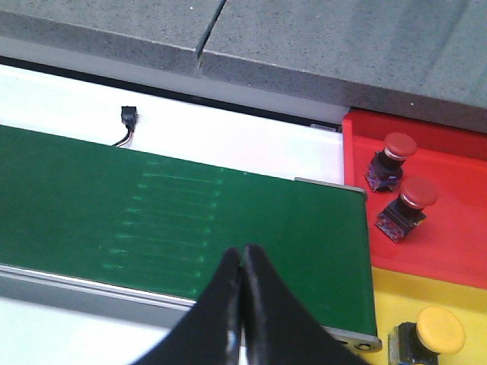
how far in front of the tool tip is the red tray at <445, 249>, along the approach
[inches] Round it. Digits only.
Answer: 11
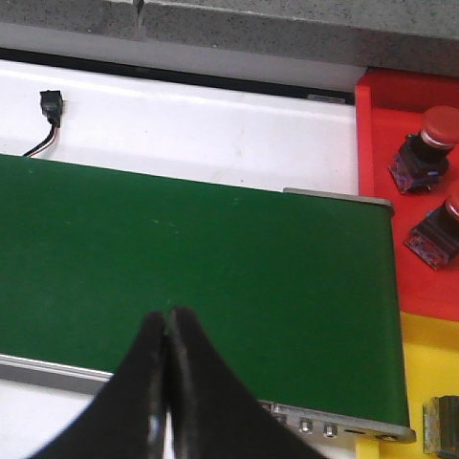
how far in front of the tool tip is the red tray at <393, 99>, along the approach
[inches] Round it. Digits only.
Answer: 15
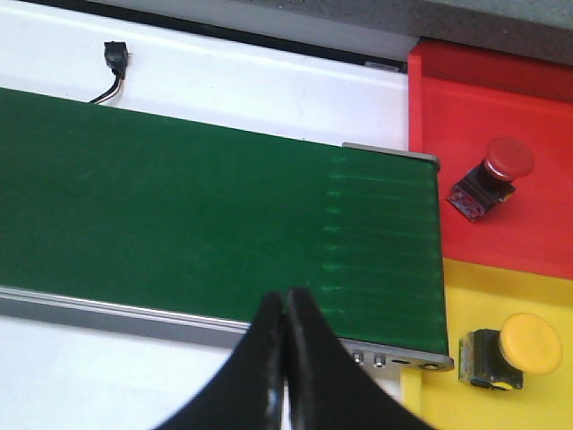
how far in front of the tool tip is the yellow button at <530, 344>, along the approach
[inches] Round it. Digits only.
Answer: 5
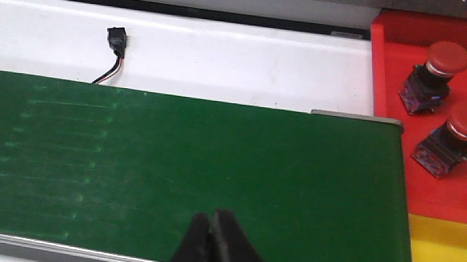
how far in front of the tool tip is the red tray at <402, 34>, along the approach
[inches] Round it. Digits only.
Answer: 15
